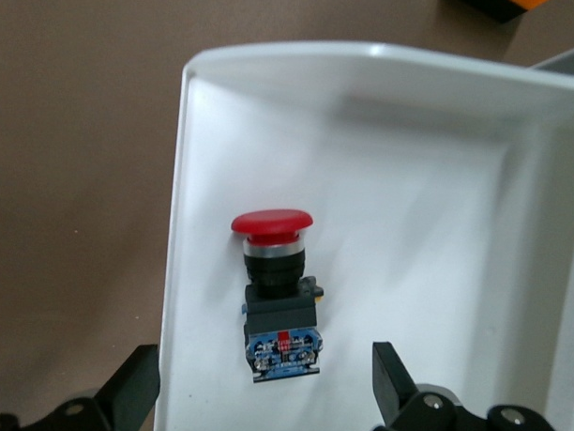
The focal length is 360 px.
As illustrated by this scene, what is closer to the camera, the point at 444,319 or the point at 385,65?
the point at 385,65

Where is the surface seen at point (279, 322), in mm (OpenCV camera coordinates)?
(-4, 57, 193)

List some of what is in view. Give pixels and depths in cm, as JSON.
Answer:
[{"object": "open drawer", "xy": [203, 178], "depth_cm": 19.7}, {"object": "button", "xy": [276, 291], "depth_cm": 19.1}]

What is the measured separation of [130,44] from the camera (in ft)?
1.031

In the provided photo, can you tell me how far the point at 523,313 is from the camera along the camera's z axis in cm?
21.6

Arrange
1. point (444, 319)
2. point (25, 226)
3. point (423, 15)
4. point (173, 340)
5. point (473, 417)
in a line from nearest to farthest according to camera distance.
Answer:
point (473, 417) → point (173, 340) → point (444, 319) → point (25, 226) → point (423, 15)

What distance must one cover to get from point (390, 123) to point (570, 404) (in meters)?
0.177

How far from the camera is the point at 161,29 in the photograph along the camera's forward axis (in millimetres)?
316

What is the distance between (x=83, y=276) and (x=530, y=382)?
1.160ft

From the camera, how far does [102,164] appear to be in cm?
32.3

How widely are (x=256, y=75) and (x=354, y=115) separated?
60 mm

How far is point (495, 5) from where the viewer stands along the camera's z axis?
0.330 meters

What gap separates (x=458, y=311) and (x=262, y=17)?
289 mm

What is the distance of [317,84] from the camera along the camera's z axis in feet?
0.612

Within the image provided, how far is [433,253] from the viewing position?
0.224m

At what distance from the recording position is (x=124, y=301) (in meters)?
0.339

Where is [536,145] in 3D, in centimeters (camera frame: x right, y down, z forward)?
(15.0, -4.2, 21.6)

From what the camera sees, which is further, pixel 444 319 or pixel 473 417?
pixel 444 319
